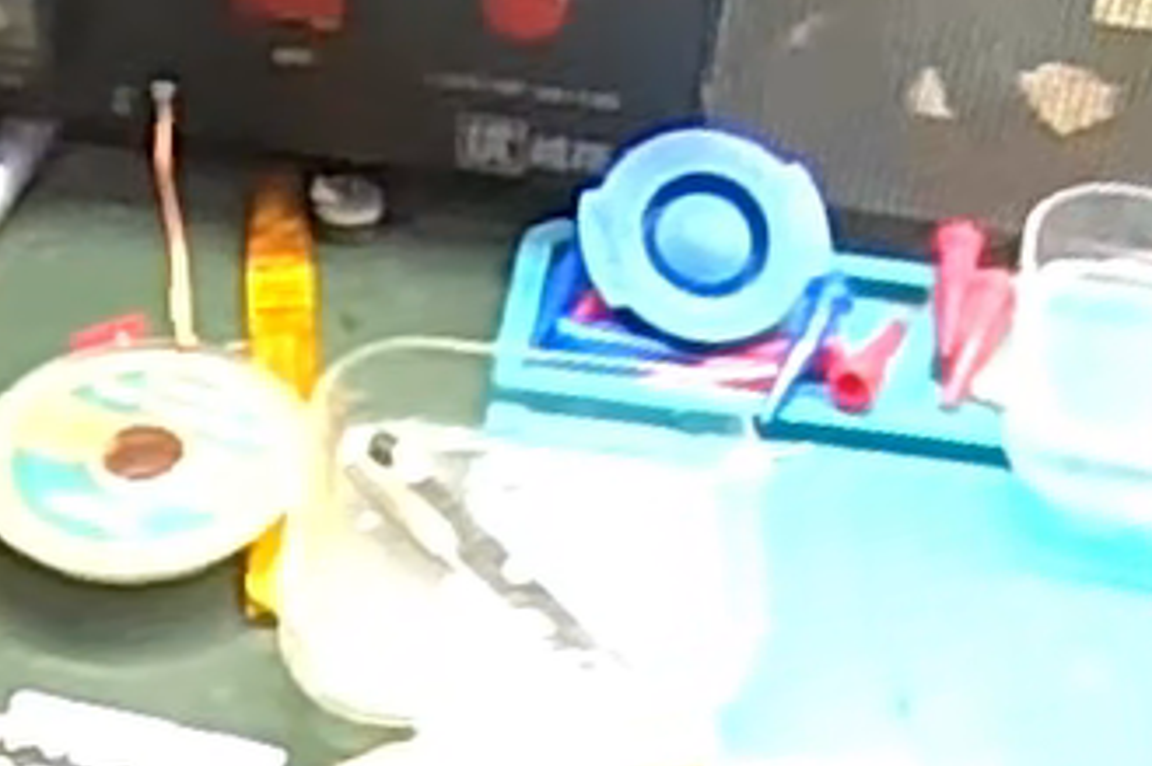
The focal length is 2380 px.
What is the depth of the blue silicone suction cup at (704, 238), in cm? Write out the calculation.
Endpoints: (576, 238), (832, 238)
Actual size ~ 3.9 cm
Size in the image = 832 - 576 = 256 px
Distance from the camera = focal length * actual size / size in the image = 2380 * 3.9 / 256 = 36.3 cm
